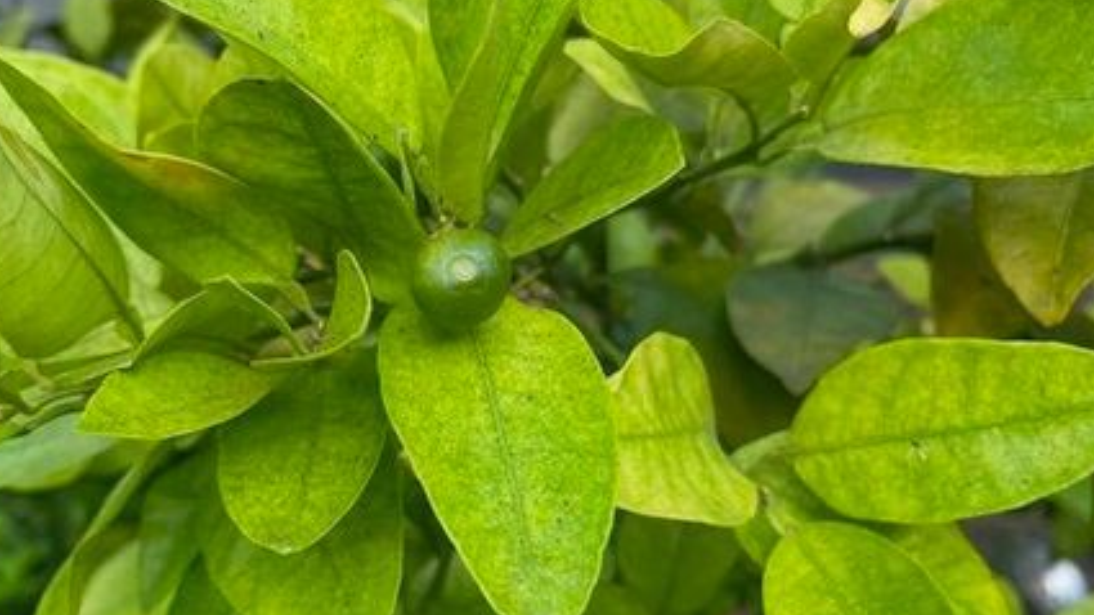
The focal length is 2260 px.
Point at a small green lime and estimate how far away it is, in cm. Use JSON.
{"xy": [462, 279], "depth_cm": 49.0}
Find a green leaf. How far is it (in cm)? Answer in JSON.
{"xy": [510, 454], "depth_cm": 47.4}
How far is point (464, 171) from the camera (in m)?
0.498
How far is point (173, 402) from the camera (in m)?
0.494
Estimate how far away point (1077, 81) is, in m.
0.510
